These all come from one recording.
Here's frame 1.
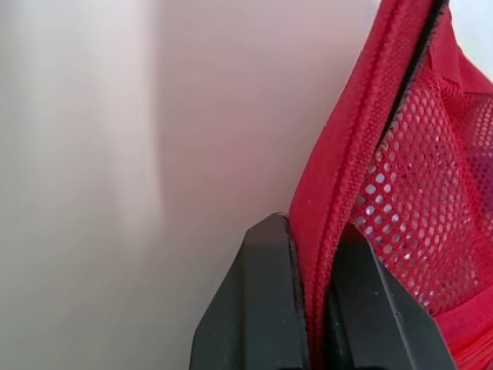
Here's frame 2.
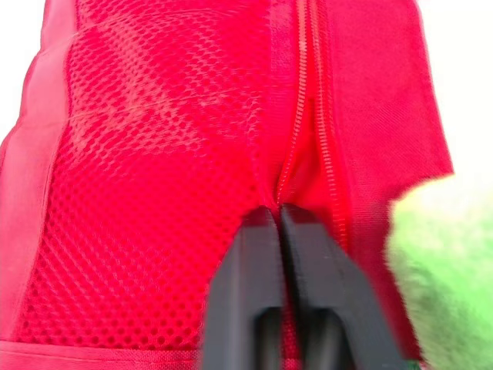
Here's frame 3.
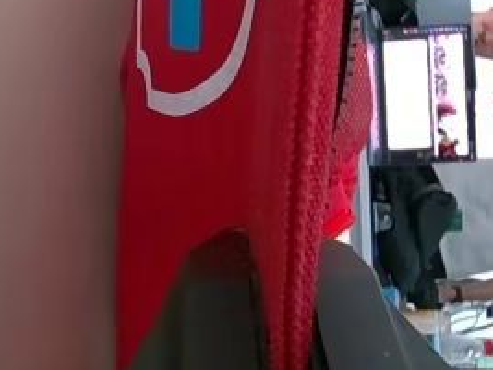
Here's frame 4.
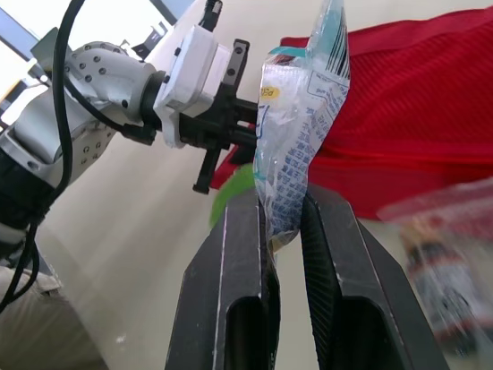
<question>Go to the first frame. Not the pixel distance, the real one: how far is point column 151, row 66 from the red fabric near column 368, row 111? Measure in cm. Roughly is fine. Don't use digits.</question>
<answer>four centimetres</answer>
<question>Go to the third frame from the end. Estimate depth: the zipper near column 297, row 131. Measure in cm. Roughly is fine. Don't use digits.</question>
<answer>ten centimetres</answer>
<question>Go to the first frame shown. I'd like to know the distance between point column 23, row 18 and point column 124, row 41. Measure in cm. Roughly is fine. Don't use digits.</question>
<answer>two centimetres</answer>
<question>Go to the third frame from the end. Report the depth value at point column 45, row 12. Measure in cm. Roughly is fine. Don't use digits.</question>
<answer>sixteen centimetres</answer>
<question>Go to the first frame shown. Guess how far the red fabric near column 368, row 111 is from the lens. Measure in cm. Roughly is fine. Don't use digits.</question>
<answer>six centimetres</answer>
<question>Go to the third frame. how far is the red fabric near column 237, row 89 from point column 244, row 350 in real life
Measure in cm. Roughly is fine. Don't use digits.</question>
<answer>five centimetres</answer>
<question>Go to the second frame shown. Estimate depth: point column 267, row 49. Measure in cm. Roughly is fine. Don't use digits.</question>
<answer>eleven centimetres</answer>
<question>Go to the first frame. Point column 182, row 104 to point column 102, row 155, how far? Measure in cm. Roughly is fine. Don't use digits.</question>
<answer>two centimetres</answer>
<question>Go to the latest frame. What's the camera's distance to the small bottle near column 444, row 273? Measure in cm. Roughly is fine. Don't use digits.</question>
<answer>seventeen centimetres</answer>
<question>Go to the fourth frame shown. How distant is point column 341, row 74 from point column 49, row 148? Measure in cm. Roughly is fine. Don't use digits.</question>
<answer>twenty-six centimetres</answer>
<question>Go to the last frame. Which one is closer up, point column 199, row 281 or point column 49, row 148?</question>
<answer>point column 199, row 281</answer>
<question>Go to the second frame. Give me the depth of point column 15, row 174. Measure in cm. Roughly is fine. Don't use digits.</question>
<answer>thirteen centimetres</answer>
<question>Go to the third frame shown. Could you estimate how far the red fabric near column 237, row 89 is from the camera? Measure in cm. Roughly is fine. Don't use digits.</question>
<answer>ten centimetres</answer>
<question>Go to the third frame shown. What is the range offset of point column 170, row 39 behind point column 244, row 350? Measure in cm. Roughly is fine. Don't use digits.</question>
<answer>six centimetres</answer>
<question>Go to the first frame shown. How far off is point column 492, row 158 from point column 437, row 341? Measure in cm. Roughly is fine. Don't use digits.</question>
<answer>sixteen centimetres</answer>
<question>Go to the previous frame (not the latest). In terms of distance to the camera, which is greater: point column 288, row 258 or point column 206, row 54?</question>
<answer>point column 206, row 54</answer>
